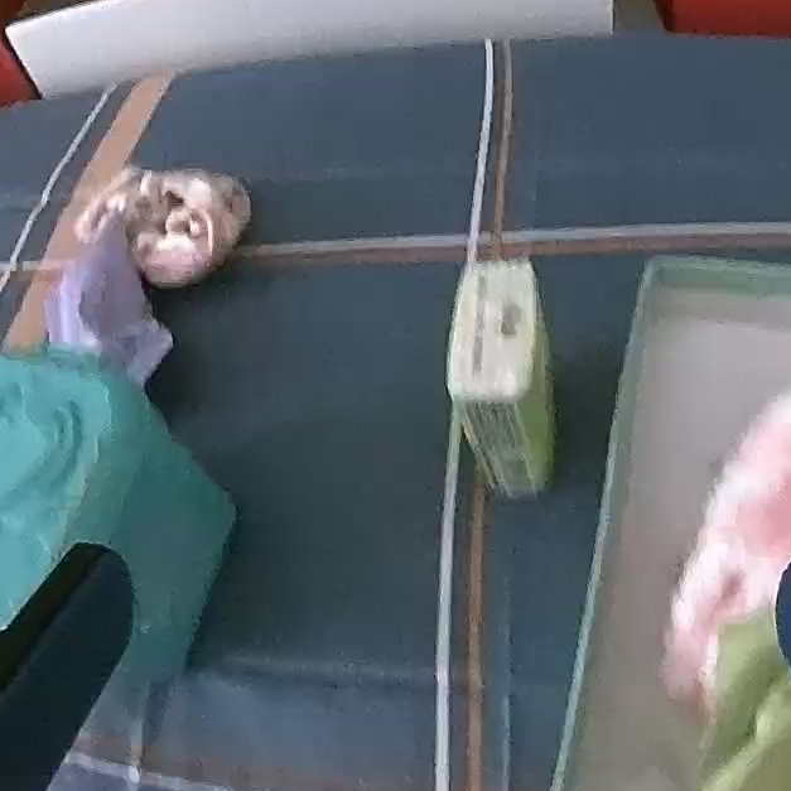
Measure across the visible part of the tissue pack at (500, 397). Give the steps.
Actual size ≈ 7.5 cm
Edges: (492, 261), (507, 496)
Size in the image = √((507 − 492)² + (496 − 261)²) = 235 px
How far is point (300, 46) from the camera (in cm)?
45.1
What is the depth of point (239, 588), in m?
0.243
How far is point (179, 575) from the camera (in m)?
0.219
